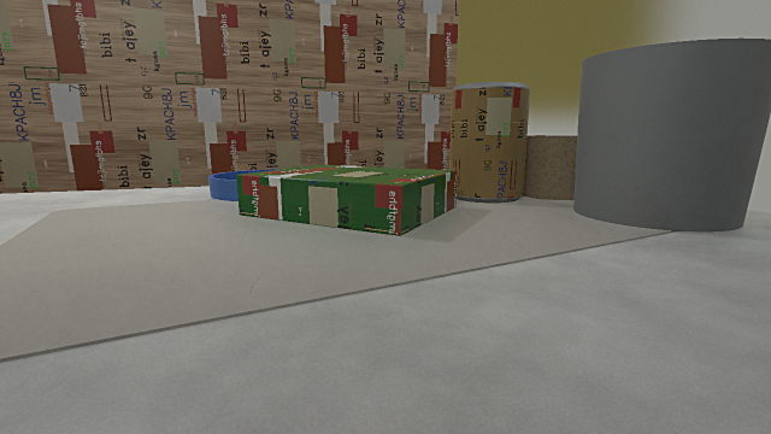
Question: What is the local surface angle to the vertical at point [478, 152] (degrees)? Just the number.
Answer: 0

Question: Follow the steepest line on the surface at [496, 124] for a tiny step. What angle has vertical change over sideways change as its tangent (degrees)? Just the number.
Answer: 90

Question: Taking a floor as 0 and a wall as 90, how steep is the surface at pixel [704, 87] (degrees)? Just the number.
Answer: 88

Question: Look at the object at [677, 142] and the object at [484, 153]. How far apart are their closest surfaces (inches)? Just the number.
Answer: 1.8

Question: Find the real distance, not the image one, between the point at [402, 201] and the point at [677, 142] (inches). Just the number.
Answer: 7.3

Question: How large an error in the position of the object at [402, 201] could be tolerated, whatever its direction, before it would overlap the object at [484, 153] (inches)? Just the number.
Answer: 1.3

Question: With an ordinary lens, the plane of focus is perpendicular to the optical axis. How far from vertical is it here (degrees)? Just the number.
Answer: 12

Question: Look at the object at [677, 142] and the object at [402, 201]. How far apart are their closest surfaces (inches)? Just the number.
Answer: 3.9

